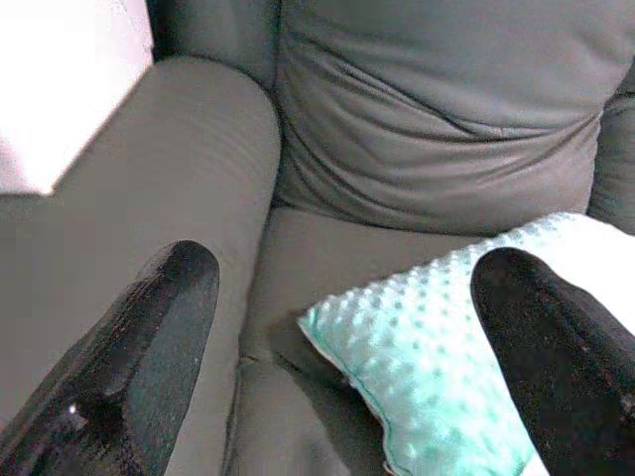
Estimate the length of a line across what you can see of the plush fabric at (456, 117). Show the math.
True size ≈ 48.0 cm
Opposite edges: (284, 117), (599, 117)
Size in the image = 599 - 284 = 315 px
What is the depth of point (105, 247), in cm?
30.2
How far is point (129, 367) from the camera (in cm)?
6.0
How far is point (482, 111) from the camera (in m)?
0.529
